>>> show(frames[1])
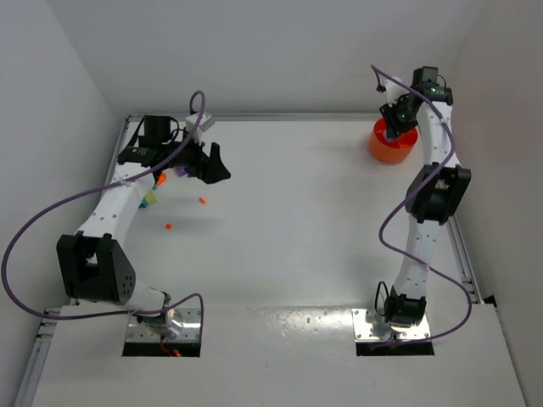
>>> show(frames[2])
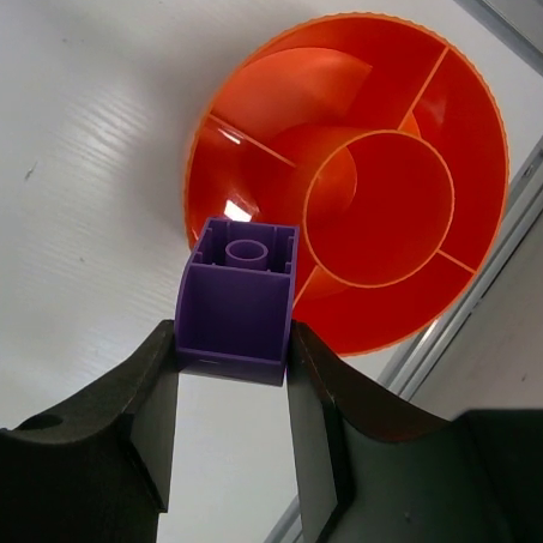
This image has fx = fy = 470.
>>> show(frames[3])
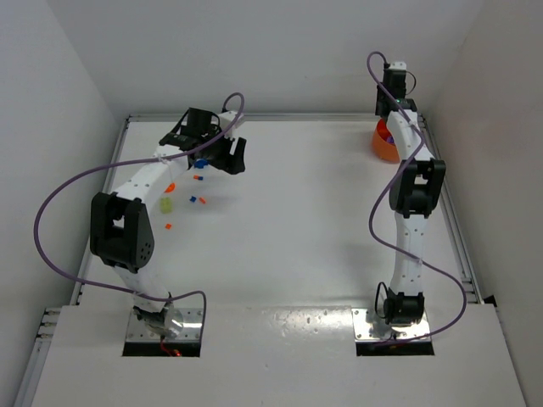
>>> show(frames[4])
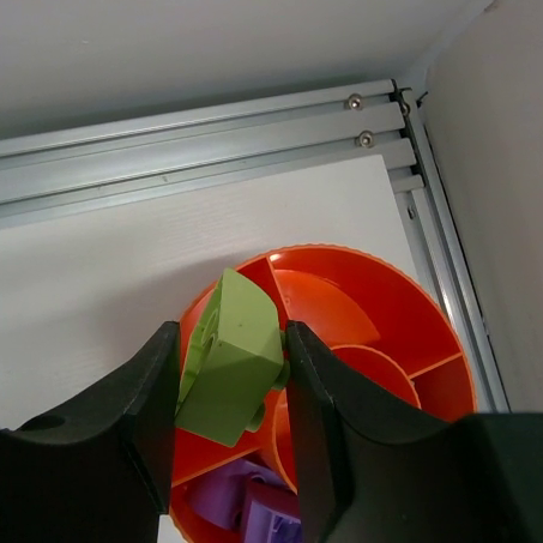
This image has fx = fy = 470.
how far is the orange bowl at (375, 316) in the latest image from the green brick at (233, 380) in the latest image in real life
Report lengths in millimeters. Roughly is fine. My estimate is 161mm.
